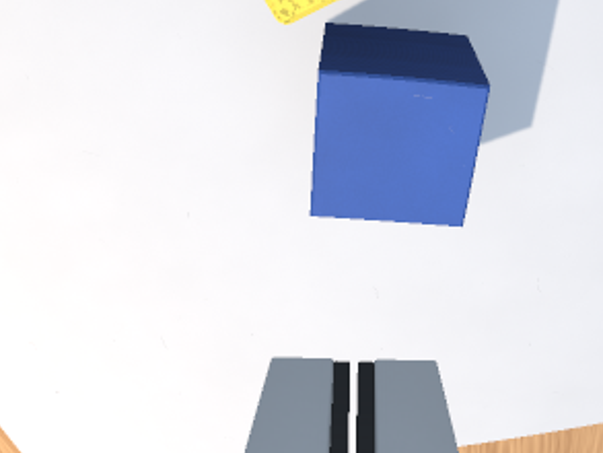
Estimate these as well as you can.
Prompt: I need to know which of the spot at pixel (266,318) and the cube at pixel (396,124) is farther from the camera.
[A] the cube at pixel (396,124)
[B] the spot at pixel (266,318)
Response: [B] the spot at pixel (266,318)

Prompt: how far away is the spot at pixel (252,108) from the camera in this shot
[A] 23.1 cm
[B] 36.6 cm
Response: [A] 23.1 cm

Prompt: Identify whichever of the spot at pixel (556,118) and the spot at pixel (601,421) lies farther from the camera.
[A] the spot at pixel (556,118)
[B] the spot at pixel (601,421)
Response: [B] the spot at pixel (601,421)

